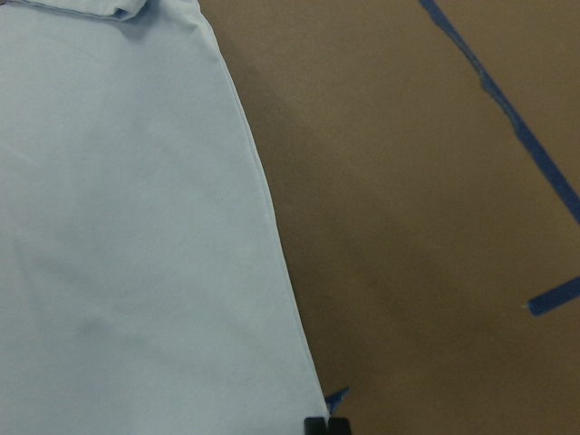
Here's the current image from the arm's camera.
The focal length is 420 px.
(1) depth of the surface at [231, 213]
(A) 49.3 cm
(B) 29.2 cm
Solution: B
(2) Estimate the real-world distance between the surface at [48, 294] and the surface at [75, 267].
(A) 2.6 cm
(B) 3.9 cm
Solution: A
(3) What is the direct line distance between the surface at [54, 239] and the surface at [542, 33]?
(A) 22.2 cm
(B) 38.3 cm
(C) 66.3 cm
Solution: B
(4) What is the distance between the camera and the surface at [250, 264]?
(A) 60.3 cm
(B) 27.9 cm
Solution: B
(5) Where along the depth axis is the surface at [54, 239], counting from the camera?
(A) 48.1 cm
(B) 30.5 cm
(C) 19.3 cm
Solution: B
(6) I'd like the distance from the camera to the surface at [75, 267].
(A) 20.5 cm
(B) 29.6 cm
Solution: B
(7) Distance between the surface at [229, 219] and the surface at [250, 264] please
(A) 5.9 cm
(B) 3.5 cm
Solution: B
